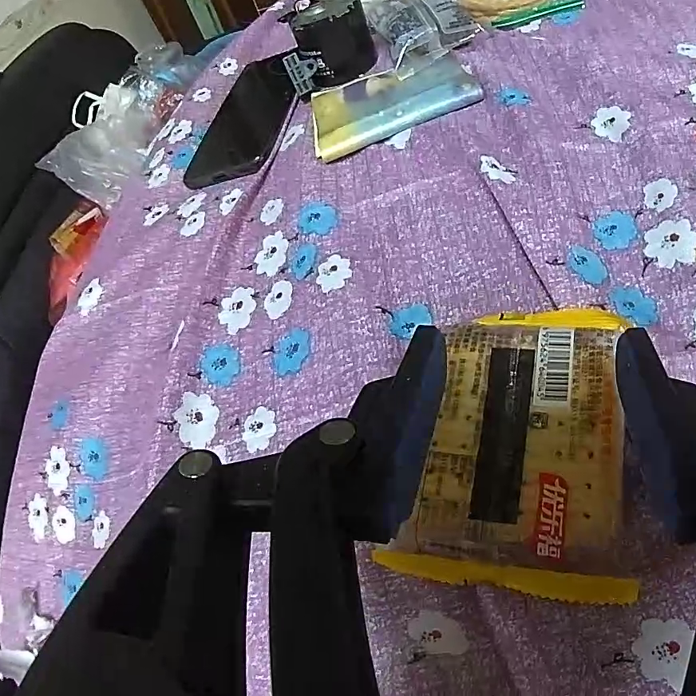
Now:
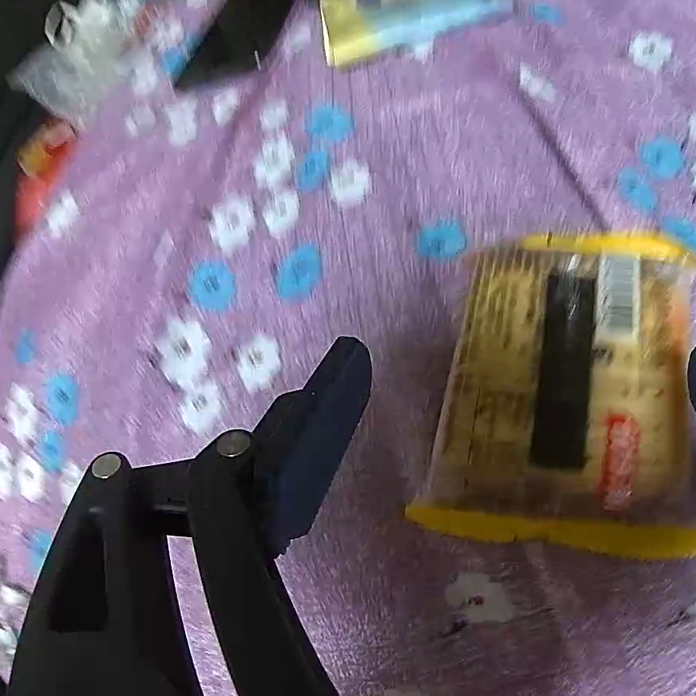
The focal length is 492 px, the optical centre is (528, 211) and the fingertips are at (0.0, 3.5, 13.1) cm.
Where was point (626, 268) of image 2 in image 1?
[563, 341]
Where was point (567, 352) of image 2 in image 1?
[507, 418]
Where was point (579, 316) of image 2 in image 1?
[519, 386]
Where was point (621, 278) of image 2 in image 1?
[558, 350]
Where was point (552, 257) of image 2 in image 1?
[496, 334]
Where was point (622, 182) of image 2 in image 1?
[572, 257]
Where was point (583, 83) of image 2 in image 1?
[543, 162]
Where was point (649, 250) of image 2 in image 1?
[585, 323]
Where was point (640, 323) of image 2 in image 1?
[574, 391]
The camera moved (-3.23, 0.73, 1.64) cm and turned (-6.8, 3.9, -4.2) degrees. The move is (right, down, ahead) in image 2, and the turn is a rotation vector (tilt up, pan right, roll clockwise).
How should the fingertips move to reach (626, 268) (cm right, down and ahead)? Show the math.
Same point in image 1: (563, 341)
Lens distortion: small
Corrected for the turn = (563, 341) rotated by (6.8, -3.9, 4.2) degrees = (522, 281)
Parallax in x = 522 - 626 = -104 px
Pixels from centre = 522 - 528 = -6 px
Depth = (focal length * move right - pixels from centre * move ahead) / parallax = (492 * (-3.23) - (-6) * 1.64) / (-104) = (-1589.16 - (-9.84)) / (-104) = -1579.32 / (-104) = 15.2 cm
Right of the camera = (x - centre x) * depth / focal length = (626 - 528) * 15.2 / 492 = 3.0 cm
Down from the camera = (y - centre y) * depth / focal length = (268 - 211) * 15.2 / 492 = 1.8 cm
Offset = (right, down, depth) - fingertips = (3.0, 1.8, 15.2) - (0.0, 3.5, 13.1) = (3.0, -1.7, 2.1) cm
If I closed now, would that point be between the fingertips? no
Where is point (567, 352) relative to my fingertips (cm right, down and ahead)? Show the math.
Same point in image 1: (507, 418)
Lens distortion: small
Corrected for the turn = (507, 418) rotated by (6.8, -3.9, 4.2) degrees = (462, 350)
Parallax in x = 462 - 567 = -105 px
Pixels from centre = 462 - 528 = -66 px
Depth = (focal length * move right - pixels from centre * move ahead) / parallax = (492 * (-3.23) - (-66) * 1.64) / (-105) = (-1589.16 - (-108.24)) / (-105) = -1480.92 / (-105) = 14.1 cm
Right of the camera = (x - centre x) * depth / focal length = (567 - 528) * 14.1 / 492 = 1.1 cm
Down from the camera = (y - centre y) * depth / focal length = (352 - 211) * 14.1 / 492 = 4.0 cm
Offset = (right, down, depth) - fingertips = (1.1, 4.0, 14.1) - (0.0, 3.5, 13.1) = (1.1, 0.5, 1.0) cm
If I closed now, would that point be between the fingertips? maybe
